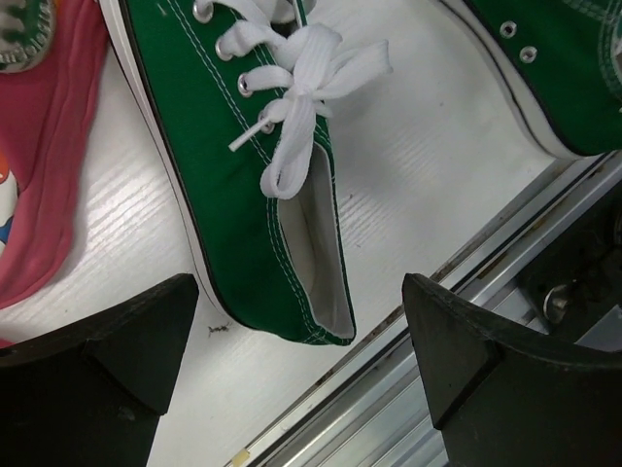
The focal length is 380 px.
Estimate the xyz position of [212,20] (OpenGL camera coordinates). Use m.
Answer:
(-0.040, 0.087, -0.150)

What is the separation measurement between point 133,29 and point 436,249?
210 mm

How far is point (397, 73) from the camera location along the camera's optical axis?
0.23 m

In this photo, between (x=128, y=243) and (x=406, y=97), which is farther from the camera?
(x=406, y=97)

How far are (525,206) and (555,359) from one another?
0.785 ft

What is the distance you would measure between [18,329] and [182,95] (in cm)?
16.2

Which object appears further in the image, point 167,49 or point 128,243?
point 128,243

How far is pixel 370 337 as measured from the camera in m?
0.26

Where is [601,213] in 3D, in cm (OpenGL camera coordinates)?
(20.9, 1.9, -27.4)

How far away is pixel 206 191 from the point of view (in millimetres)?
172

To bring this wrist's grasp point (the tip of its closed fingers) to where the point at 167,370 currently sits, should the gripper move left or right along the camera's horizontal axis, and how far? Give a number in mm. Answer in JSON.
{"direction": "left", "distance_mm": 41}

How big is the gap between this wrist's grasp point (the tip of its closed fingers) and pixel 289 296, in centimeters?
2.5

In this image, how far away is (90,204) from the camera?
0.686 ft

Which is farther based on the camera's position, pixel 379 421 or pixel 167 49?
pixel 379 421

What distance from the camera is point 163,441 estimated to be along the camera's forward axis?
0.24 meters

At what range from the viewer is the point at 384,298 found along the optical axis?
25.3cm

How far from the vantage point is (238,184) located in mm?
171

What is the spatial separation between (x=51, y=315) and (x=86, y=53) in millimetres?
141

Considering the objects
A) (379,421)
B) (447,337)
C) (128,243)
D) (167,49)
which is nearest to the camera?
(447,337)

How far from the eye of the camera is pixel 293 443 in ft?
0.84

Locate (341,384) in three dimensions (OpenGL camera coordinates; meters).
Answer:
(0.019, -0.099, -0.258)

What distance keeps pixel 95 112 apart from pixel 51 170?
43mm

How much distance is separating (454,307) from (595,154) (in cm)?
20.2

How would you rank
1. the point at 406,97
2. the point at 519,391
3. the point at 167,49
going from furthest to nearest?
the point at 406,97
the point at 167,49
the point at 519,391

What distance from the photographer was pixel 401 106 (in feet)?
0.78

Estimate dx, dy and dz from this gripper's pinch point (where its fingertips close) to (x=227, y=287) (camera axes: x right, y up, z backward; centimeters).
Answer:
(-3.5, -0.7, -3.2)

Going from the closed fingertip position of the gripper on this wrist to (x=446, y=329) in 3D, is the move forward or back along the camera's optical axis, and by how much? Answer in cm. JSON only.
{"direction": "back", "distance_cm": 4.6}
